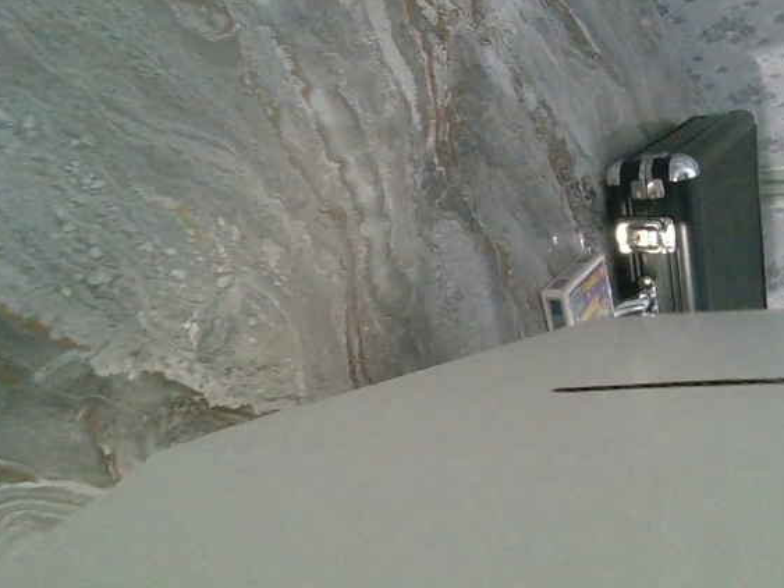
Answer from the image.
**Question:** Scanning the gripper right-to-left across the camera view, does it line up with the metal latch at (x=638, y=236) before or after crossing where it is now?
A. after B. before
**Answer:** B.

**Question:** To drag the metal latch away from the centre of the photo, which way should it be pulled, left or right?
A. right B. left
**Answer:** A.

